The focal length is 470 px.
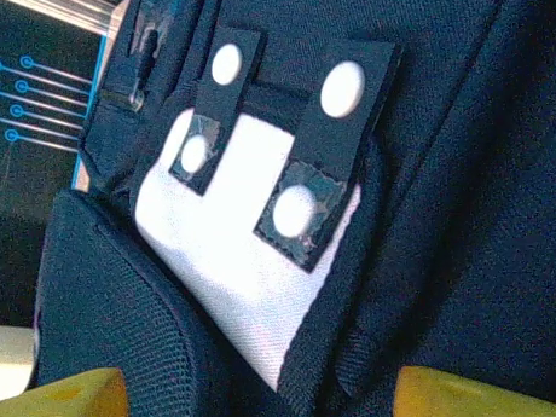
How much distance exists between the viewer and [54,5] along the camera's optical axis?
0.681 metres

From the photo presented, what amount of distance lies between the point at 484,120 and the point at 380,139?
2.3cm

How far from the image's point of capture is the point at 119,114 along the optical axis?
0.241 m

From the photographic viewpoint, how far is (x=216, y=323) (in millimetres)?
132

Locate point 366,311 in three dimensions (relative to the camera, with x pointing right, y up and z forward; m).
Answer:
(0.017, -0.020, 0.094)

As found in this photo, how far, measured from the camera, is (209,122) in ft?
0.545

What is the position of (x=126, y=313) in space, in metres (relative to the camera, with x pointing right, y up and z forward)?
(-0.049, -0.034, 0.151)

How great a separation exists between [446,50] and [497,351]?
6.1 cm

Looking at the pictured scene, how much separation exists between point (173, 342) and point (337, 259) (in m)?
0.054

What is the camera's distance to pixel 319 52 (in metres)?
0.134

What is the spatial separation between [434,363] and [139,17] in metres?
0.229

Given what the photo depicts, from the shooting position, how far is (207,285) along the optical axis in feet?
0.456

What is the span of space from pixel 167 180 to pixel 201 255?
0.044 m

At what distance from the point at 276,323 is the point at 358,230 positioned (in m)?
0.031

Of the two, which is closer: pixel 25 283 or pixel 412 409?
pixel 412 409

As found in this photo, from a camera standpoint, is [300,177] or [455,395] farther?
[300,177]

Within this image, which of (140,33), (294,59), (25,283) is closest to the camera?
(294,59)

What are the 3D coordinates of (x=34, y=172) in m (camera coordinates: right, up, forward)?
(-0.369, 0.055, 0.696)

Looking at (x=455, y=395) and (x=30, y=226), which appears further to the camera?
(x=30, y=226)

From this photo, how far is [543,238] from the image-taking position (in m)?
0.088

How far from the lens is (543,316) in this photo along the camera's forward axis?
0.282ft

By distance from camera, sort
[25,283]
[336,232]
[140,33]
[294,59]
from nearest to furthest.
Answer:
1. [336,232]
2. [294,59]
3. [140,33]
4. [25,283]

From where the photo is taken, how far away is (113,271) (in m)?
0.169
